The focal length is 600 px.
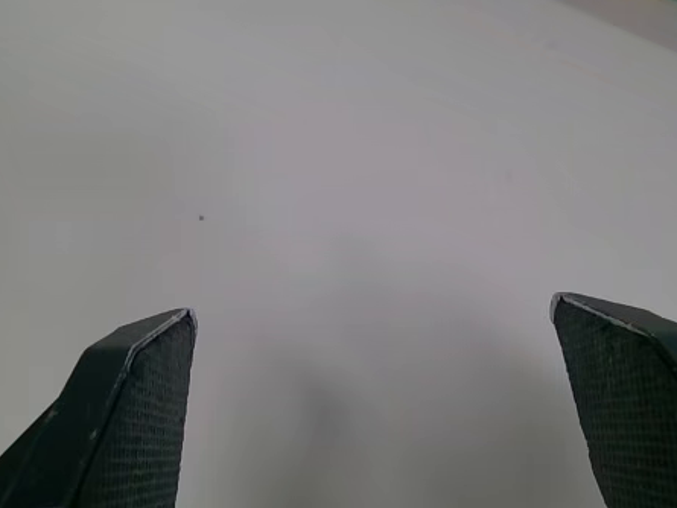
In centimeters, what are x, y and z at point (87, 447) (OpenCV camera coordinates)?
(-2.6, 2.0, 5.9)

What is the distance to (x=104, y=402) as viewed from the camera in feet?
0.212

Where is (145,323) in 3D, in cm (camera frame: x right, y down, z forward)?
(-2.9, 1.0, 8.8)

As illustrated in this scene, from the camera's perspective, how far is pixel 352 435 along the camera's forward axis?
154 mm

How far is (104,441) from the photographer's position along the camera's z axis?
0.201 feet

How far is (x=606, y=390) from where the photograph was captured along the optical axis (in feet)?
0.277

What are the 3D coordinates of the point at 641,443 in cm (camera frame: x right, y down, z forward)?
(3.8, 2.4, 7.5)

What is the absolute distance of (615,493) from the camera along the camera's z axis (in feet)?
0.265

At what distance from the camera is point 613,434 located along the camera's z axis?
0.269 ft

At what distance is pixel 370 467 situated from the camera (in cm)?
14.7

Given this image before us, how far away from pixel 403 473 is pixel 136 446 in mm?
92

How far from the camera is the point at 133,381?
0.070 metres

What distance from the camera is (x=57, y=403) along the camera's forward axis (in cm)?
6.5
